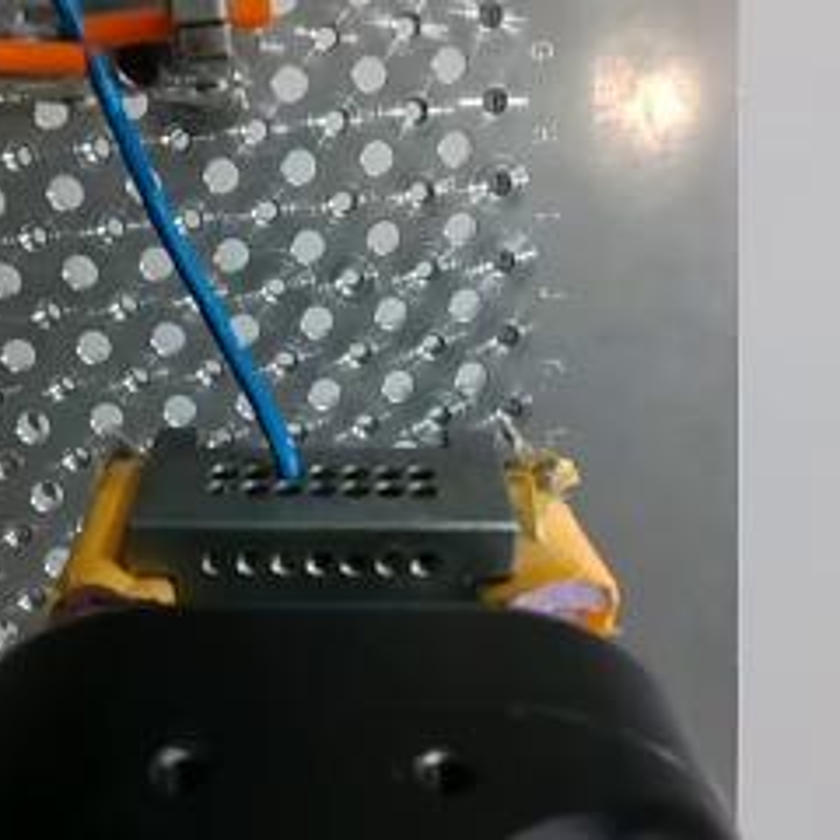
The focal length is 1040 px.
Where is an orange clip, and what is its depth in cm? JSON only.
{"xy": [54, 54], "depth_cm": 11.0}
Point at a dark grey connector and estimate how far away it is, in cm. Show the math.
Position in the image: (316, 509)
Opposite edges: (127, 514), (516, 523)
Apparent span = √((516 - 127)² + (523 - 514)²) = 389 px
Physical span ≈ 4.4 cm
Depth = focal length · physical span / apparent span = 1040 · 4.4 / 389 = 11.8 cm
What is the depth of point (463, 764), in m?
0.074
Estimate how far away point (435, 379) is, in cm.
28.8
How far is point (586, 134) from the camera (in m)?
0.270
